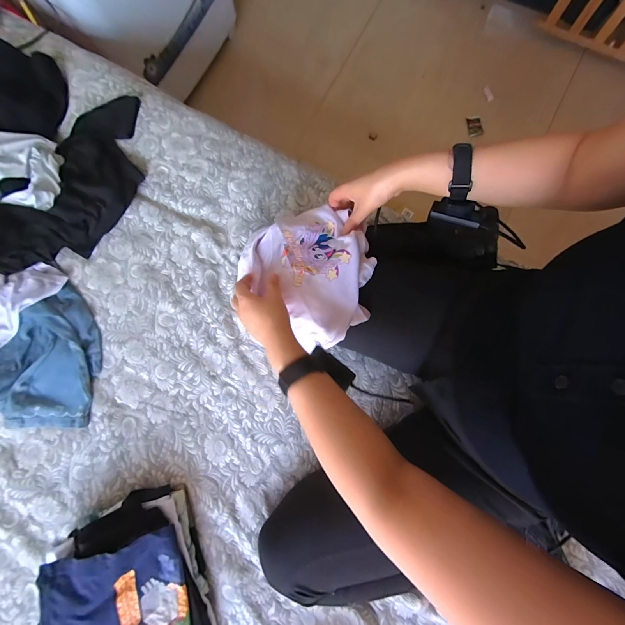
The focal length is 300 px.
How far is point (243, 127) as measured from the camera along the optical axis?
1.410 m

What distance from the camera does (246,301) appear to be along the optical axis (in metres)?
0.425

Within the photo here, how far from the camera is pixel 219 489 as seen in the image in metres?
0.536

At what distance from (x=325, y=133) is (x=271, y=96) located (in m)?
0.284

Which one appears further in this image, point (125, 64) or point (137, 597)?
point (125, 64)

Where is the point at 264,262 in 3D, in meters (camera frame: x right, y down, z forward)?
(-0.078, -0.082, 0.491)

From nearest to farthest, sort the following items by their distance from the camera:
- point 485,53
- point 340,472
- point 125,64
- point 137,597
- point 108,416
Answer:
point 340,472 → point 137,597 → point 108,416 → point 125,64 → point 485,53

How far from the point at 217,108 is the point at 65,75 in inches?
30.77

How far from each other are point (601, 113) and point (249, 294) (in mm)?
1462

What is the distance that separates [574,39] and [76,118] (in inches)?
59.69

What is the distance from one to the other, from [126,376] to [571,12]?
1.678 m

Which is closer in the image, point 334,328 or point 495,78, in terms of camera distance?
point 334,328

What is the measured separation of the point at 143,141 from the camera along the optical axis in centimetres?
62.9

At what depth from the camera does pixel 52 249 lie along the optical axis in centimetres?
57.6

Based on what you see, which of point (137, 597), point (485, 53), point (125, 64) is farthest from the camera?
point (485, 53)

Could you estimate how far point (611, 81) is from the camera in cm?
103.4

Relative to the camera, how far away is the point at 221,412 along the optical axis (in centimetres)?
55.9

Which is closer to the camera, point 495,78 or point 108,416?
point 108,416

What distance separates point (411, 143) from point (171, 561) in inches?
62.00

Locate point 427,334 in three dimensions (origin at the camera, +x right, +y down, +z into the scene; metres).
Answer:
(0.187, 0.036, 0.492)

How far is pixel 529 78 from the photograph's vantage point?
1.099 meters

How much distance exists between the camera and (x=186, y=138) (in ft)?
2.065

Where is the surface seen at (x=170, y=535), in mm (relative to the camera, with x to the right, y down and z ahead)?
(-223, 351, 478)
